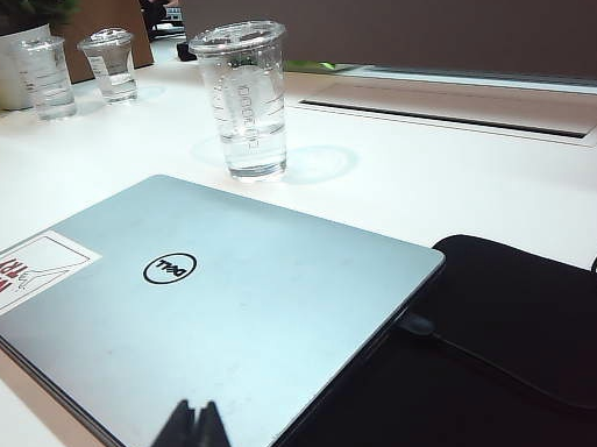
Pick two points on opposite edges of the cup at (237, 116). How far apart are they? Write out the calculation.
True size ≈ 15.6 cm
Edges: (236, 24), (238, 178)
Apparent size = sqrt((238 - 236)^2 + (178 - 24)^2) = 154 px
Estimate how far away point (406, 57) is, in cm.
76.0
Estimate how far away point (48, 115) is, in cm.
91.3
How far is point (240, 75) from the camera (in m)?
0.49
